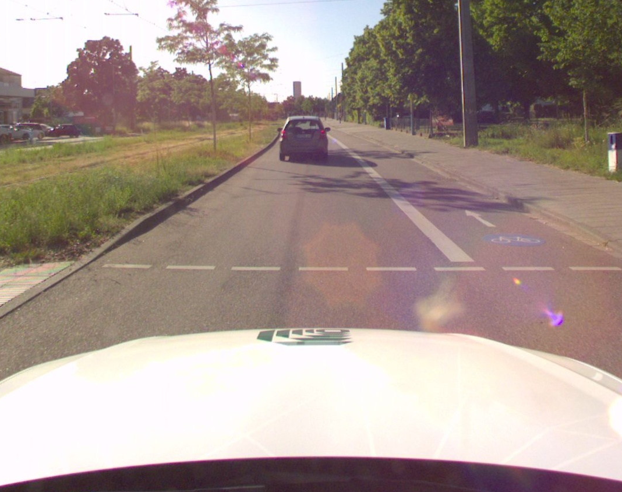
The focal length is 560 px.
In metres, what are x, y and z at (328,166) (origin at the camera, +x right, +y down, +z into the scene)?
(0.49, -2.41, 17.25)

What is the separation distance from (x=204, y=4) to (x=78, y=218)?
13084 millimetres

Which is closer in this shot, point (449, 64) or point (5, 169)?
point (5, 169)

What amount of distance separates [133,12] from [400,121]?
92.0 ft

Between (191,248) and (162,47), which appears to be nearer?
(191,248)

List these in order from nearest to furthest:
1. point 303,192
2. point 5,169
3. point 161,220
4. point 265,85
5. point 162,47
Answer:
1. point 161,220
2. point 303,192
3. point 162,47
4. point 5,169
5. point 265,85

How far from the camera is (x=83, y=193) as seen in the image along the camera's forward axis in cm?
956

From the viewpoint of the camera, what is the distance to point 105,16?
21019 mm

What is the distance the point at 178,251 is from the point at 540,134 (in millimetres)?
16417

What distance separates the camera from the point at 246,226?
828 centimetres

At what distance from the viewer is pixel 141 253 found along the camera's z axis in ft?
21.6

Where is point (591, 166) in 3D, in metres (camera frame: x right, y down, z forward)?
(6.48, -1.85, 13.21)

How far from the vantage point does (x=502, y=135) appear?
23911mm

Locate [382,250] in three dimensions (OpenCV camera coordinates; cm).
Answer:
(82, 3, 674)

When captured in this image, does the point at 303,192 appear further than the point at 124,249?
Yes

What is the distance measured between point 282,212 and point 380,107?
46955 mm

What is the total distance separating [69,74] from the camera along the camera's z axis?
68.8 meters

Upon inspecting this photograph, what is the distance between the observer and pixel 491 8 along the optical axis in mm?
36142

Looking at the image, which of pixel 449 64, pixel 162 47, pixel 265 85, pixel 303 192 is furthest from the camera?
pixel 265 85

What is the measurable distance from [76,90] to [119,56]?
22.7ft

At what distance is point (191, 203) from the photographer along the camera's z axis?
33.3ft

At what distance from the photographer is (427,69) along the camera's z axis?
94.1ft

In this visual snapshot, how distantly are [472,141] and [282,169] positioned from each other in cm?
938
